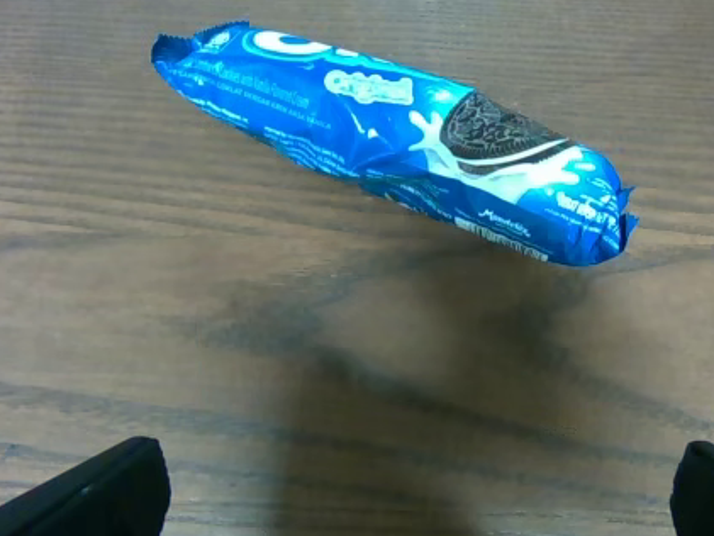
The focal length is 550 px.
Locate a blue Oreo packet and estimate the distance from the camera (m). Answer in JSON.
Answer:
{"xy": [397, 138], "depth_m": 0.193}

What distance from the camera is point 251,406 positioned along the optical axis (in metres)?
0.200

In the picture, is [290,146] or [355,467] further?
[290,146]

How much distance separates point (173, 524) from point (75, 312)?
0.291ft

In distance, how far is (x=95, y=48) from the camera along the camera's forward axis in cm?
27.0

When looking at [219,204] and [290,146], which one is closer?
[290,146]

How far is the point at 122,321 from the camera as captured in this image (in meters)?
0.218

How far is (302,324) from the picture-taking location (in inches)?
8.24

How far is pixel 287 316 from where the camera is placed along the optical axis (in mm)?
211

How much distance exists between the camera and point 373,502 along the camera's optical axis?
0.184 m

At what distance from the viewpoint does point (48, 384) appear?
0.696 feet

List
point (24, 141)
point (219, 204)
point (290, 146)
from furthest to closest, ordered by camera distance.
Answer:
point (24, 141)
point (219, 204)
point (290, 146)

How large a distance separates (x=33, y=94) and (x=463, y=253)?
206mm

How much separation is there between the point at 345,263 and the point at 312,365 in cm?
4.1

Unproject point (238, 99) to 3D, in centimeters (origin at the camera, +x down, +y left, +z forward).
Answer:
(-6.2, 4.3, 20.7)

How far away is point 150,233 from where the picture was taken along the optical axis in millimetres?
230

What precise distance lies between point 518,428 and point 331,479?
0.218ft

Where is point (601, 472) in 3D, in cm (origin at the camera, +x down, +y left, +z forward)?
(6.9, -8.3, 17.7)
